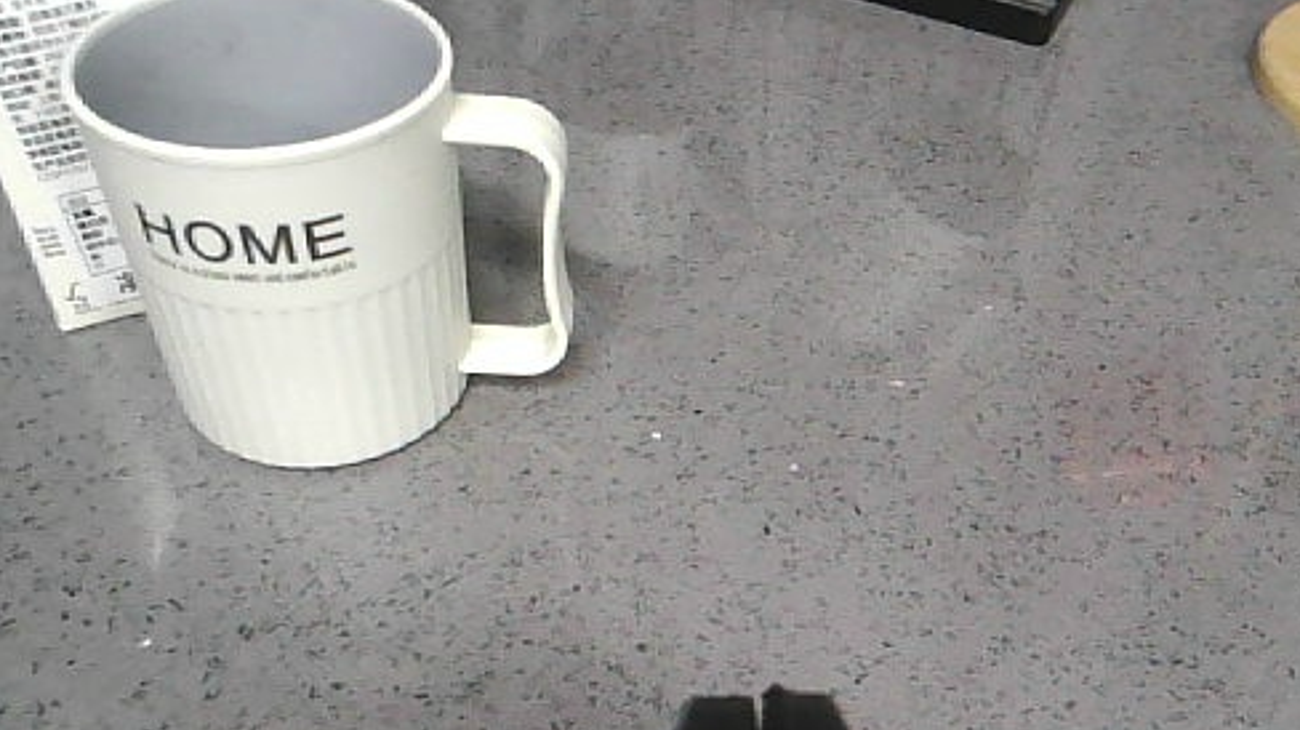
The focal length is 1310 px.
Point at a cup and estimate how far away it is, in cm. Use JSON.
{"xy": [273, 121], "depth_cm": 34.3}
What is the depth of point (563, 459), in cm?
35.0
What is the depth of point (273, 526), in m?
0.326
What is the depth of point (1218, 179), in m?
0.470
